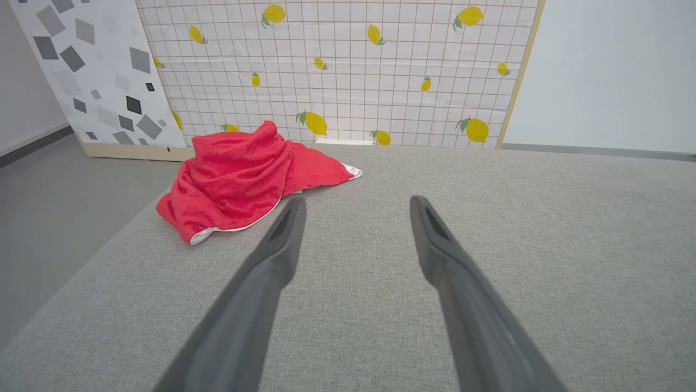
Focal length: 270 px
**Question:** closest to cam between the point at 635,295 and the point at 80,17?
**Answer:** point at 635,295

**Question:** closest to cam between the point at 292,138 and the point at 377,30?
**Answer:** point at 377,30

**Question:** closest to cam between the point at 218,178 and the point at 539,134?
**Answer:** point at 218,178

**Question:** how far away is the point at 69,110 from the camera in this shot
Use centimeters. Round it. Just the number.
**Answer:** 109

